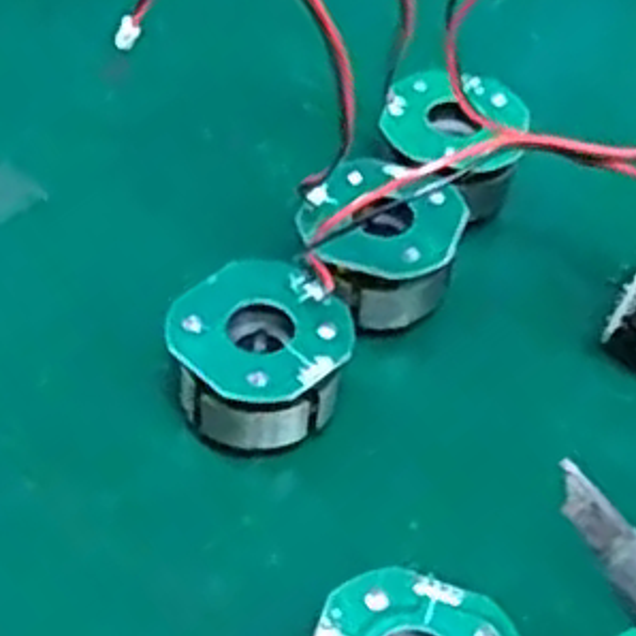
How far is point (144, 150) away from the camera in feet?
0.920

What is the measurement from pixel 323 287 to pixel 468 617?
69 mm

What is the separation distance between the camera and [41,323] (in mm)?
245

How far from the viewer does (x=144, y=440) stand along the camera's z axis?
0.226 m

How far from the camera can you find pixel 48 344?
24.0 cm

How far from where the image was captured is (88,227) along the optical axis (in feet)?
0.869

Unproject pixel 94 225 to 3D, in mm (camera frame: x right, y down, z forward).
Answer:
(-49, -20, 265)

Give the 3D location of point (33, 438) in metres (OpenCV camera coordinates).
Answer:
(-0.053, 0.022, 0.224)

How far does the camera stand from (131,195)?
0.891ft

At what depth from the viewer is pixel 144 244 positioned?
10.38 inches

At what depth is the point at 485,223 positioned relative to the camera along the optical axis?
27.1 centimetres

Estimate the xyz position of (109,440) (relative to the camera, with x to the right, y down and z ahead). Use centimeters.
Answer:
(-3.9, 2.3, 22.6)

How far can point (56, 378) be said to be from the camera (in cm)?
23.5

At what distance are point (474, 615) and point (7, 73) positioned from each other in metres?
0.184
